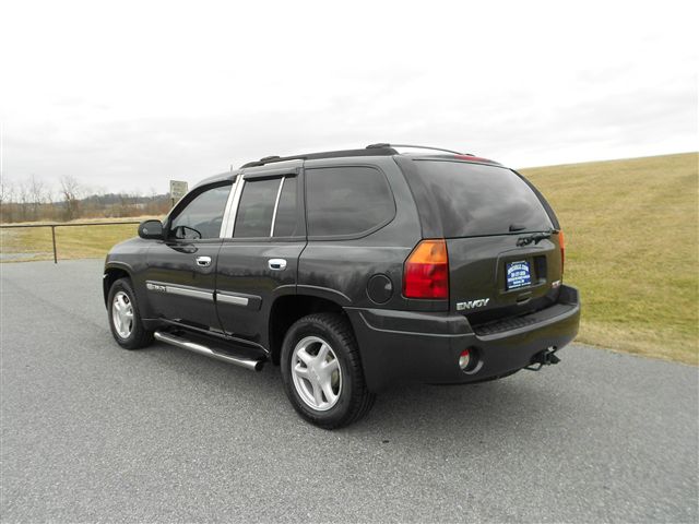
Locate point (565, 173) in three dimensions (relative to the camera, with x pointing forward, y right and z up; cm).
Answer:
(3612, 1723, 711)

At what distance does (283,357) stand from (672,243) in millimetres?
12774

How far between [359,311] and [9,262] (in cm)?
1643

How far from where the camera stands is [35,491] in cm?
240

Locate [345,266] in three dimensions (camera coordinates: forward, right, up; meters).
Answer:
(2.80, -0.02, -0.03)

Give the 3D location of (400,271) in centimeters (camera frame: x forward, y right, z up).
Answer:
(259, 29, -5)

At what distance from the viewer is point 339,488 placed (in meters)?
2.43

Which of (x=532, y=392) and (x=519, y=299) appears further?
(x=532, y=392)

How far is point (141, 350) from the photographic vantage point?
487cm

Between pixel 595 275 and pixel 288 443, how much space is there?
8.92 m

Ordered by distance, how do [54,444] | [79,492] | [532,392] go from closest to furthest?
1. [79,492]
2. [54,444]
3. [532,392]

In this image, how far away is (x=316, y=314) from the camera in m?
3.06

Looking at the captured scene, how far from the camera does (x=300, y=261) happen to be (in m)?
3.06

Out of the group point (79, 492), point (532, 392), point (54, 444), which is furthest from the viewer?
point (532, 392)

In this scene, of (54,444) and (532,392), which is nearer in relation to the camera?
(54,444)

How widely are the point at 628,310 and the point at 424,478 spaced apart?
597cm

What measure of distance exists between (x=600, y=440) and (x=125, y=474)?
2.91 metres

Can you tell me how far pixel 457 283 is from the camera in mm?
2568

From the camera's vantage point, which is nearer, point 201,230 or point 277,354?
point 277,354

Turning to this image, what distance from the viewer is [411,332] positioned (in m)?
2.57

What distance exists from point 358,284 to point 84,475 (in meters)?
1.88

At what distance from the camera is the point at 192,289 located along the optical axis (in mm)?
3906

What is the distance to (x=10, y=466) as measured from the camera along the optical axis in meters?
2.64
